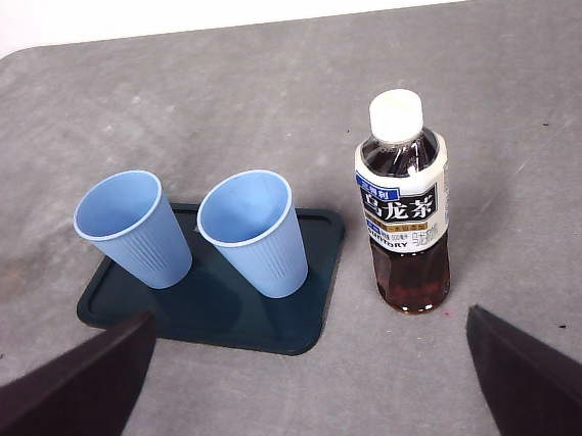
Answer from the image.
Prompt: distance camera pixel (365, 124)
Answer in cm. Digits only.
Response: 56.6

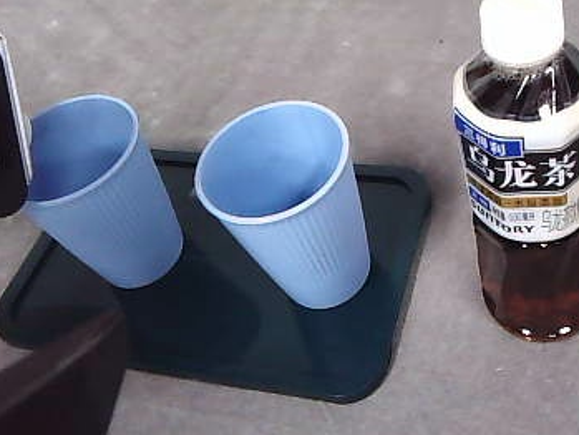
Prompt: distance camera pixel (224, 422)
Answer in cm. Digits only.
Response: 42.7

